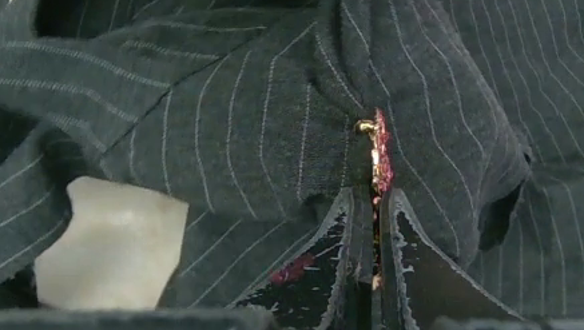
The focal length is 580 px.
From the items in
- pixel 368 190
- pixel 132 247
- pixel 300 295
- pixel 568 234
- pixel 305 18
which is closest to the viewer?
pixel 300 295

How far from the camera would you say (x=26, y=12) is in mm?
214

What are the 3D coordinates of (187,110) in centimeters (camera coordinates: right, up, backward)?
(-2.7, 1.5, -16.1)

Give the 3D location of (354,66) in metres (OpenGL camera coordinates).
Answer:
(0.017, 0.026, -0.153)

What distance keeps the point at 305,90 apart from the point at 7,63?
8.9cm

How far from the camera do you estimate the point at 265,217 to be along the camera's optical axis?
0.16 meters

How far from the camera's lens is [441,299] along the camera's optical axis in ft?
0.26

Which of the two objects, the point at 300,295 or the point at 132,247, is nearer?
the point at 300,295

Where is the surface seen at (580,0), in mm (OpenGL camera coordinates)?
(184, 105, -340)

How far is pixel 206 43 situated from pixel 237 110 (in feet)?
0.08

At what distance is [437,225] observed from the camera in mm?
171

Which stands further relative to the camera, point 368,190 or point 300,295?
point 368,190

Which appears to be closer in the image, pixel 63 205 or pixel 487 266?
pixel 63 205

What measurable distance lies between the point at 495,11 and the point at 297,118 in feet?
0.76

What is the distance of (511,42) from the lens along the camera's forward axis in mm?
334

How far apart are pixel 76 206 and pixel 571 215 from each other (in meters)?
0.26

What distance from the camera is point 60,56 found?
174 mm

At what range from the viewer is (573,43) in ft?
1.11

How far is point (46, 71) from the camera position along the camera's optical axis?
0.17 m

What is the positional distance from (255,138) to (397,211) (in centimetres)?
5.1

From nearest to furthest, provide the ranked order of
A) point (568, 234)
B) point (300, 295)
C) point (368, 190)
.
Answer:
point (300, 295), point (368, 190), point (568, 234)

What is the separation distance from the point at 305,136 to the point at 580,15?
0.27 meters

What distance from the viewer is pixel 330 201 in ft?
0.51
